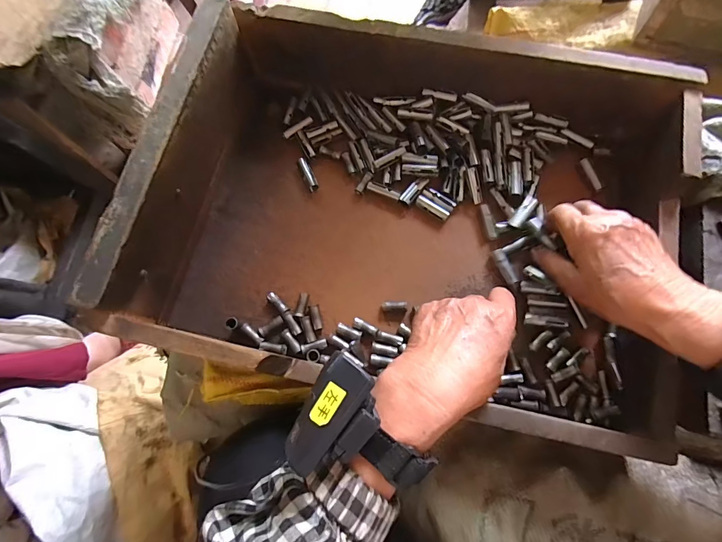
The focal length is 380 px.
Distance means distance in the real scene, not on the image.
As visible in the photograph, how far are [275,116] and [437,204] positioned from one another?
8.22 inches

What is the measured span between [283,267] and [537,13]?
45.9 centimetres

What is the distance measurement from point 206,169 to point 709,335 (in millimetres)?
431

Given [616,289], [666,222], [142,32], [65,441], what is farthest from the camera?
[142,32]

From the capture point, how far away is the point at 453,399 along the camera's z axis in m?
0.249

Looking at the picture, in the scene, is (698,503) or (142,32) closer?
(698,503)

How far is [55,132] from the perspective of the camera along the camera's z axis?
2.475 ft

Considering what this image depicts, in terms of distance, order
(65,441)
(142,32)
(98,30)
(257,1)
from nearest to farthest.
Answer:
1. (65,441)
2. (98,30)
3. (142,32)
4. (257,1)

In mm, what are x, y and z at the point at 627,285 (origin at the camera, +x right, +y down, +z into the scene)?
(194, 10, 273)

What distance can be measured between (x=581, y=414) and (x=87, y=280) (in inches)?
16.39

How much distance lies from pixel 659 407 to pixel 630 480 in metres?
0.078

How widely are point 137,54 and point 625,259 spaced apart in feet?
2.712

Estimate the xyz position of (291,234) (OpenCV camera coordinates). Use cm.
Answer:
(-7.4, -3.9, 39.9)

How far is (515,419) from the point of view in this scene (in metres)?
0.290

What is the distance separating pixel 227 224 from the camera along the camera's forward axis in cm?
40.2

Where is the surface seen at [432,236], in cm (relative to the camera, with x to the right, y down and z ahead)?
(7.4, -3.6, 38.8)

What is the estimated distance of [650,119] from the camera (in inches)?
14.05

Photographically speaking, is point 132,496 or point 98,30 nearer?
point 132,496

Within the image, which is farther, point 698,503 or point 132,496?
point 132,496

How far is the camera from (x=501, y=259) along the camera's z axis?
370 mm

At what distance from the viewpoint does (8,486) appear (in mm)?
421

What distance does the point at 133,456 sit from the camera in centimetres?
48.3

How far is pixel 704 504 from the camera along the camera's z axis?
300 mm
